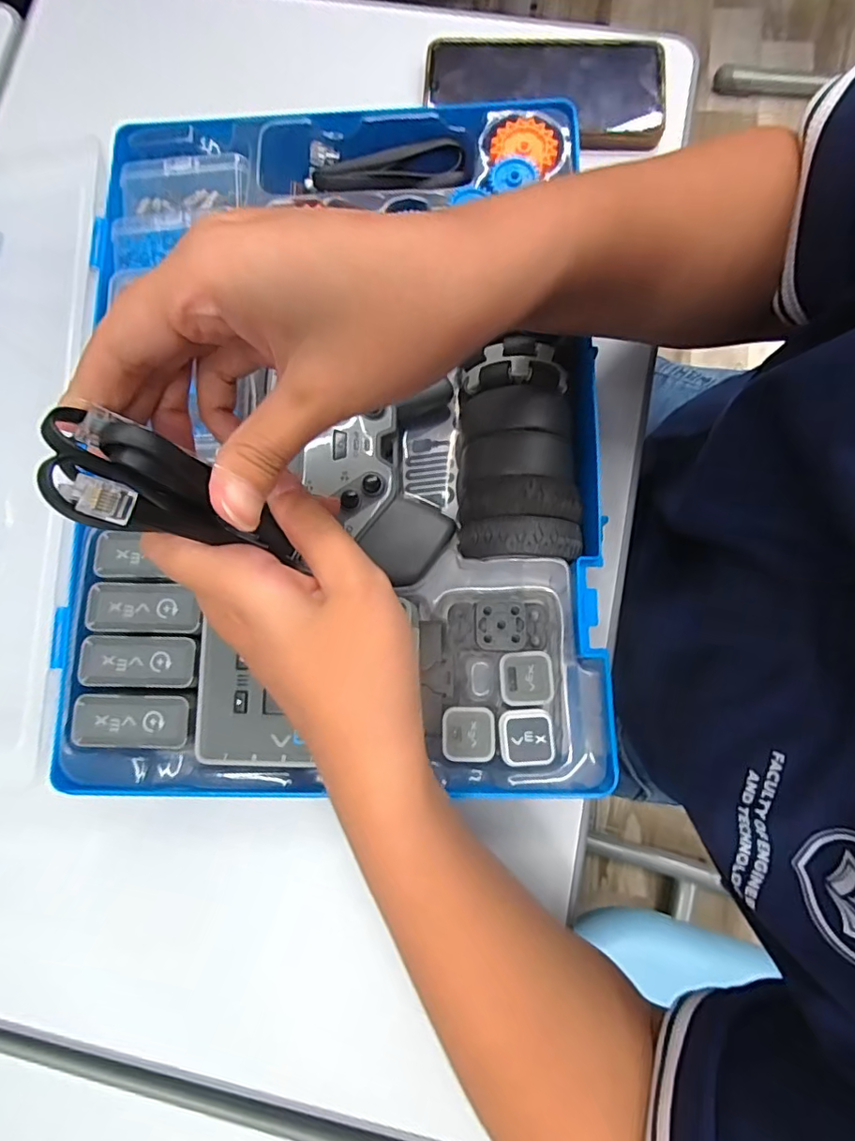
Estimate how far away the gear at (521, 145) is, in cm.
28.7
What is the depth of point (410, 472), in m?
0.259
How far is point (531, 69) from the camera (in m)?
0.362
